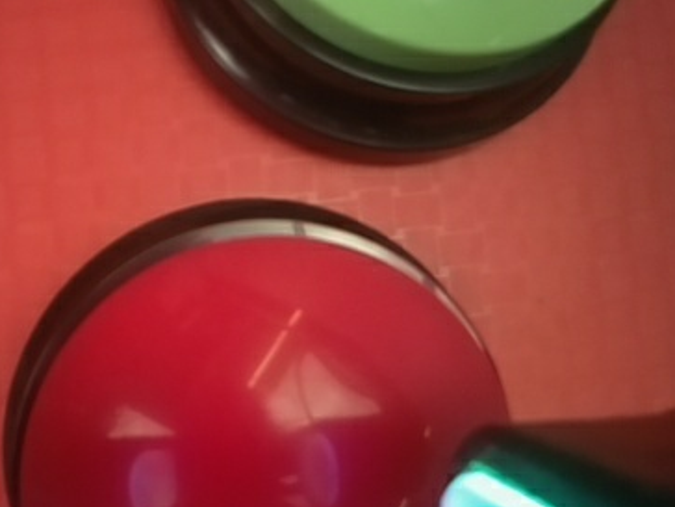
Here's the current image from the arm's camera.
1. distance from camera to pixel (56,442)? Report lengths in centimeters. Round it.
8 cm.
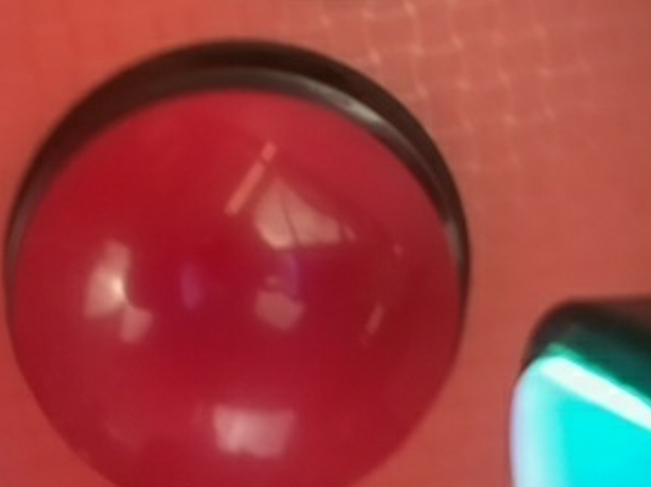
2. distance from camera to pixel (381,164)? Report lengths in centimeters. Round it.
11 cm.
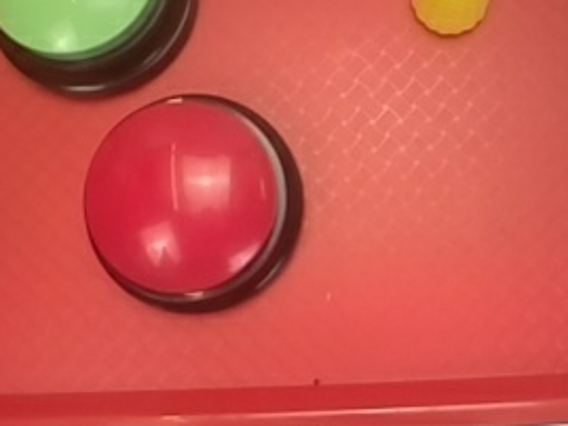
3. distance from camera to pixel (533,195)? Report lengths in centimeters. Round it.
28 cm.
